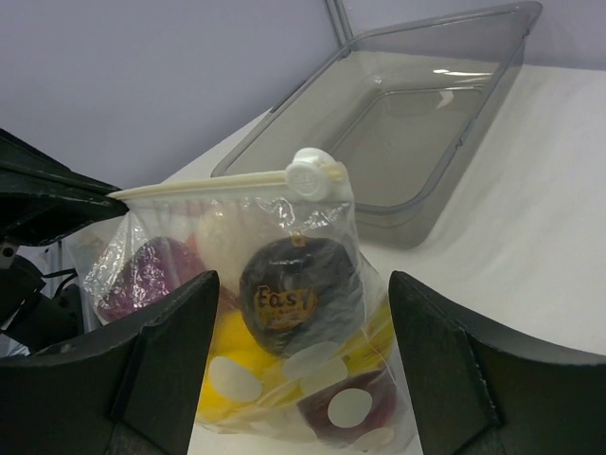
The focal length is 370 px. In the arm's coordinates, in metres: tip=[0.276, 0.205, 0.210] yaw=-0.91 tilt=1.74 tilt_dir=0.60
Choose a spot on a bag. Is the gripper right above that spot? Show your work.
Bag: pixel (304, 365)
Spot straight below the gripper: (307, 288)
Offset right in the picture: about -0.019 m
Offset up in the picture: about -0.006 m
Picture right, in the arm's axes = (cos(yaw), sin(yaw)) = (cos(-0.91), sin(-0.91)) = (0.614, -0.790)
Picture up, in the arm's axes = (-sin(yaw), cos(yaw)) = (0.790, 0.614)
Move = offset right * picture right + offset up * picture up = -0.019 * (0.614, -0.790) + (-0.006) * (0.790, 0.614) = (-0.016, 0.011) m
New position = tip + move = (0.276, 0.205) + (-0.016, 0.011) = (0.260, 0.216) m
Length of the move = sqrt((-0.016)^2 + 0.011^2) = 0.019 m
Lined up (within 0.02 m)? 0.019 < 0.02, so yes
